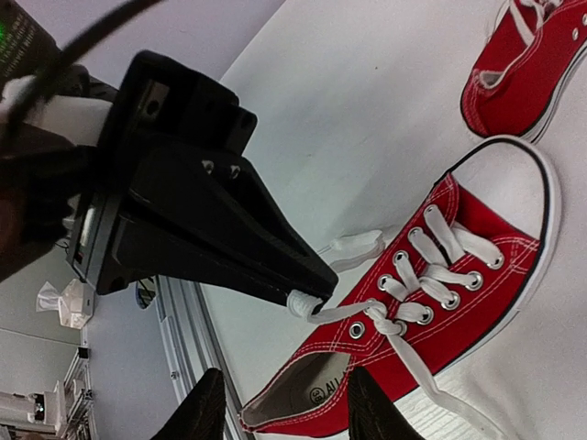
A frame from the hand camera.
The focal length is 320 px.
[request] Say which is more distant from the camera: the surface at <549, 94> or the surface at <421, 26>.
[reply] surface at <421, 26>
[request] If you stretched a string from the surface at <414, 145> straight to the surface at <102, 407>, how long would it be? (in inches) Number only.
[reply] 28.8
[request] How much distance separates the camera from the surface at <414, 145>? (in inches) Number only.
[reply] 9.4
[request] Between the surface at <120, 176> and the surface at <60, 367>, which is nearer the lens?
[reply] surface at <120, 176>
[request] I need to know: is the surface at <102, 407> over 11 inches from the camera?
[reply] Yes.
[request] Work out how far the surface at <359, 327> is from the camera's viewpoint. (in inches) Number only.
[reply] 6.5
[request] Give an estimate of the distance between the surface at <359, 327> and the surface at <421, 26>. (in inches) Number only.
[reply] 11.7
